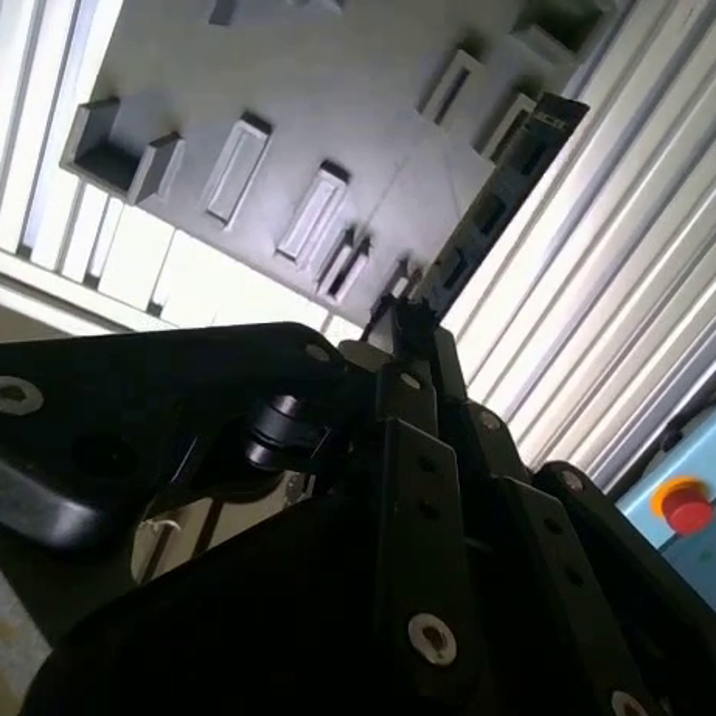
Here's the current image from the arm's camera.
Tell me how far into the scene the red button near (685, 505) sits, measured from the camera.
That's 38.2 cm.
I'm curious how wide the red button near (685, 505) is.
Approximately 2.7 cm.
